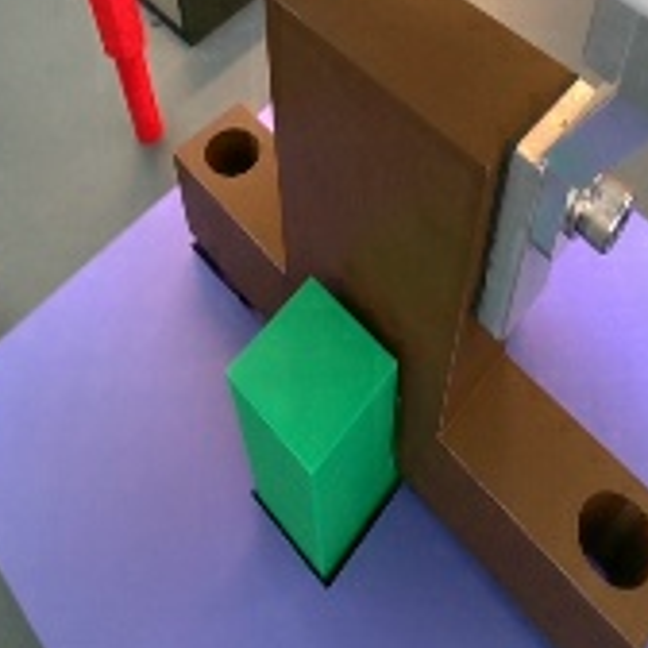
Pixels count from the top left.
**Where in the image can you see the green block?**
(314, 418)

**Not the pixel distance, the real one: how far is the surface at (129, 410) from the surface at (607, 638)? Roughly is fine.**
15 cm.

